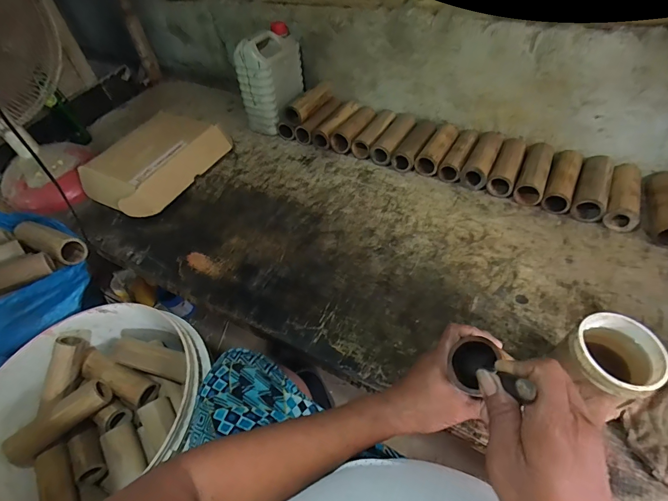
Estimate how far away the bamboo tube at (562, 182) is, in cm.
79.1
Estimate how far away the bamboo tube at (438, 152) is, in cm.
88.4
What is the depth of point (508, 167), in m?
0.804
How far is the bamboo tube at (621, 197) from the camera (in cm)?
75.1
